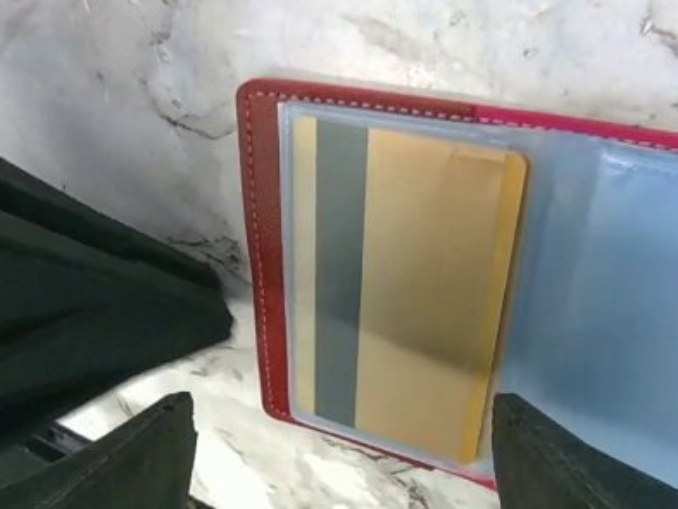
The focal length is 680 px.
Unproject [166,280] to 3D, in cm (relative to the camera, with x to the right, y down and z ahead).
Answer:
(-4.4, 0.7, 17.5)

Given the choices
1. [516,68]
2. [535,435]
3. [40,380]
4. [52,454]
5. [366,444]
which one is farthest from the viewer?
[52,454]

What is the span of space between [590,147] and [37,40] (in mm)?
159

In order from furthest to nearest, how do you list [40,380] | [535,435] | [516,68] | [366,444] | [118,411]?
[118,411] > [366,444] > [40,380] > [516,68] > [535,435]

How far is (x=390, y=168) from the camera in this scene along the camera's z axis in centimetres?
15.3

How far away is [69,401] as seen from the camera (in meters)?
0.171

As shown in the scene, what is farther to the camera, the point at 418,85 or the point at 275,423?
the point at 275,423

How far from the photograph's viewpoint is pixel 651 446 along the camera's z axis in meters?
0.150

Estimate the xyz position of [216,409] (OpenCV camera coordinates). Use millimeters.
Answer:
(-42, 54, 232)

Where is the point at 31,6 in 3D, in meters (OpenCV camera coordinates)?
(-0.087, -0.070, 0.201)

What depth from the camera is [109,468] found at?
0.327ft

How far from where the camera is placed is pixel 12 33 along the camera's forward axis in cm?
20.8

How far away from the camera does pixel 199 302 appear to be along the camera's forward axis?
179mm

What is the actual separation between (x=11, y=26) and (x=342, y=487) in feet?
0.567

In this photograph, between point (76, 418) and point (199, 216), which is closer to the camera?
point (199, 216)

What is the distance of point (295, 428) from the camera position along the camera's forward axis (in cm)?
21.7

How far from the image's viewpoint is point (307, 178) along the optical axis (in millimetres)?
166

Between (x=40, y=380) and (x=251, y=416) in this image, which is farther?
(x=251, y=416)

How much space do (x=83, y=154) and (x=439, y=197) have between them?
0.394 feet

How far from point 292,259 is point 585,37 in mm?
87

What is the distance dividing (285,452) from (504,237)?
0.118 meters

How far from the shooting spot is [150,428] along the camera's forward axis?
12.0 cm

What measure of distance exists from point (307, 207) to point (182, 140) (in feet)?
0.155
